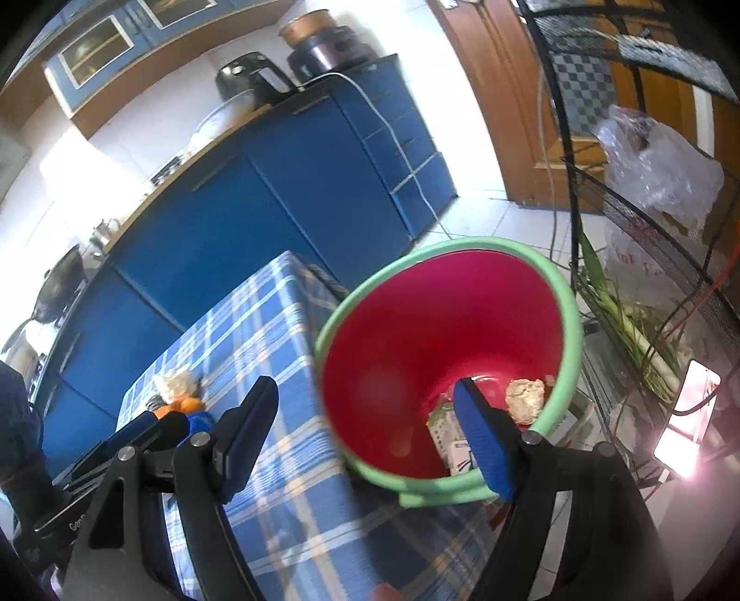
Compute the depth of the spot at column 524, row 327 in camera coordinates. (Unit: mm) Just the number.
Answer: 294
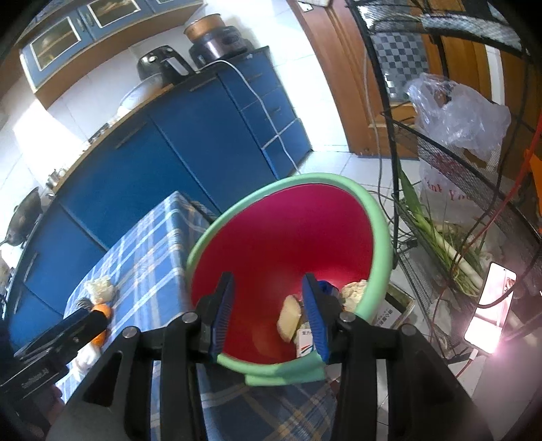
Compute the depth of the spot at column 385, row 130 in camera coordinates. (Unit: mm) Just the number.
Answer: 856
